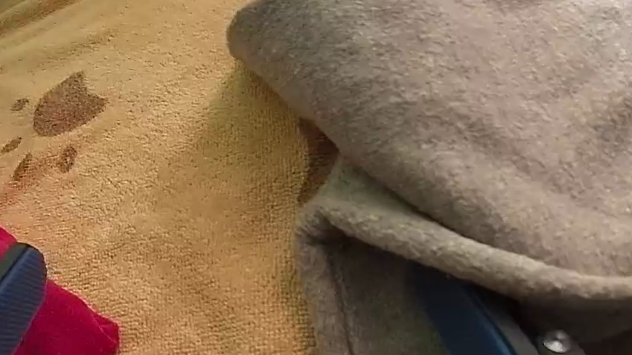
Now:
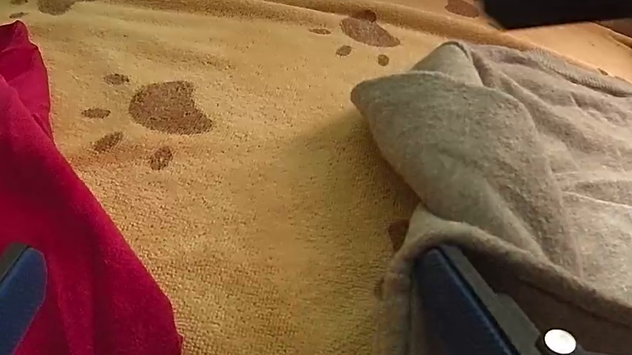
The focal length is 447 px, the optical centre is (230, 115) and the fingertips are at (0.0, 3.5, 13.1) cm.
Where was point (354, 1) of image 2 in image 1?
out of view
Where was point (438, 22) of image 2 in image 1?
out of view
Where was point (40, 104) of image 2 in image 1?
out of view
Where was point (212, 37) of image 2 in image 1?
[93, 16]
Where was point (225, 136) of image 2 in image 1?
[118, 108]
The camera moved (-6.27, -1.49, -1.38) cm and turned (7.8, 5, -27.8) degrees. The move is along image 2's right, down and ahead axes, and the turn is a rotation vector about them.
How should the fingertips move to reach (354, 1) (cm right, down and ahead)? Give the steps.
Match in image 1: out of view, so can't triangulate
Estimated depth ≈ 30.8 cm
Right of the camera ≈ 9.0 cm
Down from the camera ≈ -8.3 cm
From the fingertips = (right, down, depth) - fingertips = (9.0, -8.3, 30.8) - (0.0, 3.5, 13.1) = (9.0, -11.8, 17.7) cm
Would closing now pinch that exact spot? no
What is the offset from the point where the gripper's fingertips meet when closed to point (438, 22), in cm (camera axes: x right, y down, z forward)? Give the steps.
Match in image 1: out of view, so can't triangulate
Estimated depth ≈ 30.0 cm
Right of the camera ≈ 15.3 cm
Down from the camera ≈ -6.9 cm
From the fingertips = (right, down, depth) - fingertips = (15.3, -6.9, 30.0) - (0.0, 3.5, 13.1) = (15.3, -10.4, 16.9) cm
Would closing now pinch that exact spot? no
